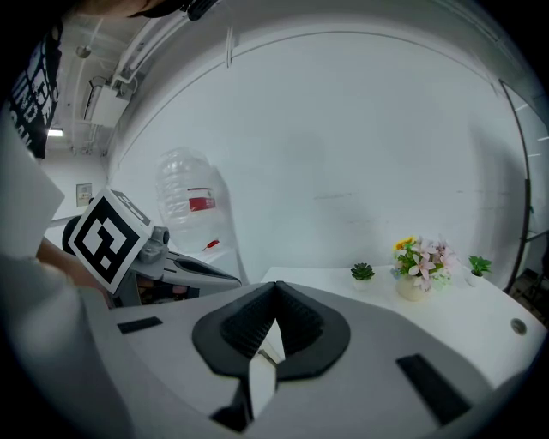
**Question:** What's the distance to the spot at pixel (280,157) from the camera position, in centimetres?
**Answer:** 55.9 centimetres

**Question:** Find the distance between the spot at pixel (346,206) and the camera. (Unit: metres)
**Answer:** 0.507 metres

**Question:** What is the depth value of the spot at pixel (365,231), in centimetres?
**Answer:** 49.6 centimetres

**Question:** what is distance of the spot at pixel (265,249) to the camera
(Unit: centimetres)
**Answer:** 65.4 centimetres

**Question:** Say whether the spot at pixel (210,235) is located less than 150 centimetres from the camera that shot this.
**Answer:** Yes

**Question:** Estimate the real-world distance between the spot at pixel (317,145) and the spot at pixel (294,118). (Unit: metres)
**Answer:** 0.173 metres

